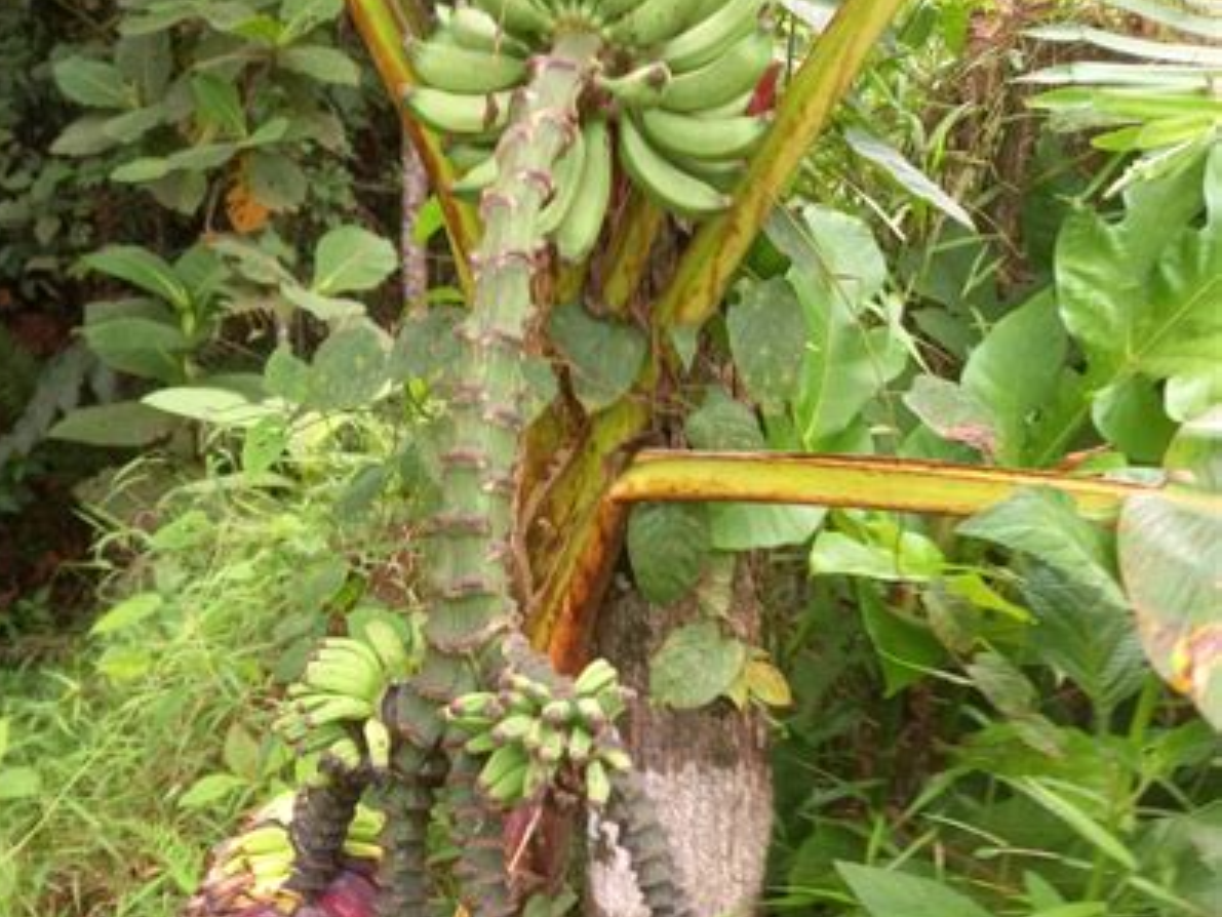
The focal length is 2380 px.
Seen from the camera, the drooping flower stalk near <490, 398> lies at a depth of 1.64 metres.
